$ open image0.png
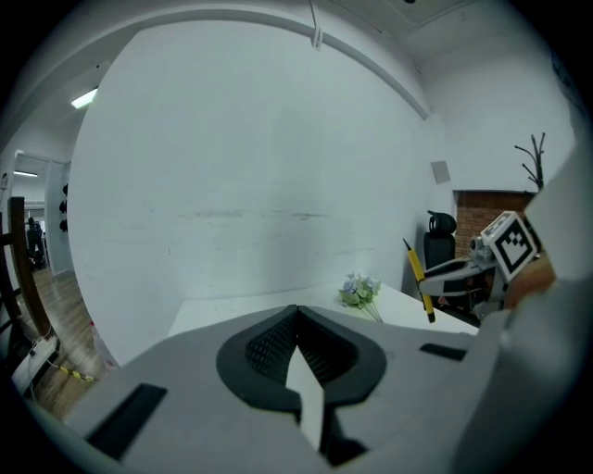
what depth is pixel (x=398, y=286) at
87.3 centimeters
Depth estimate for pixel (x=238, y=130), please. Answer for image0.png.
37.8 centimeters
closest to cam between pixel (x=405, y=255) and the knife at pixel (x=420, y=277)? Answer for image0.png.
the knife at pixel (x=420, y=277)
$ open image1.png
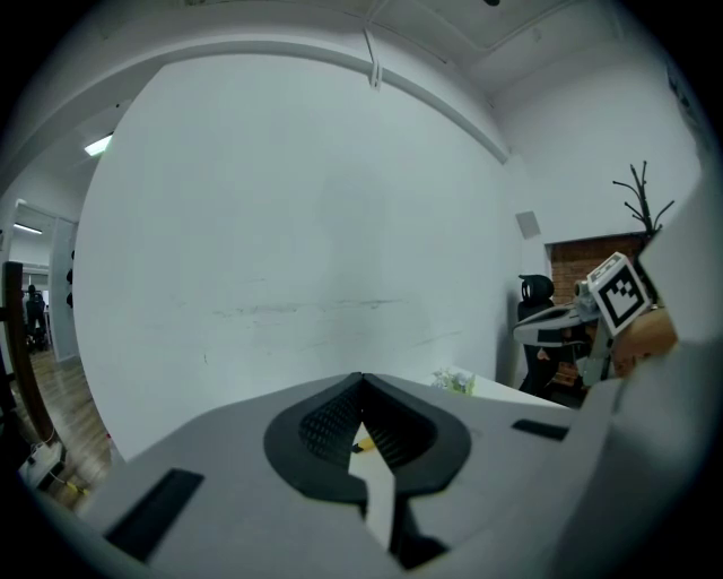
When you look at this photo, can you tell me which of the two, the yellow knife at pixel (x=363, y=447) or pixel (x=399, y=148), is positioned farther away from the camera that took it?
pixel (x=399, y=148)
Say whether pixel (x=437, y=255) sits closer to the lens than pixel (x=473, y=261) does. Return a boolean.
true
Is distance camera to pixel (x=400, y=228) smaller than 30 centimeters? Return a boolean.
false
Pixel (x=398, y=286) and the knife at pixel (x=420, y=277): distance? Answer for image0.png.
93.0 centimeters
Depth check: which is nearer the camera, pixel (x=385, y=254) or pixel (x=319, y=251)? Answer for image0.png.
pixel (x=319, y=251)
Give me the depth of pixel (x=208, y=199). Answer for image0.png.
38.2 centimeters
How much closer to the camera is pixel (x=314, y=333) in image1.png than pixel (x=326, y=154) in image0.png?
7.7 centimeters
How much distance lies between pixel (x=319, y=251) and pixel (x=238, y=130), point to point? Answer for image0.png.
52.6 centimeters
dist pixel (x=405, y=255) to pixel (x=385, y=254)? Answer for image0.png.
26.8 centimeters
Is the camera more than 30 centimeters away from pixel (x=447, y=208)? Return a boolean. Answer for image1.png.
true
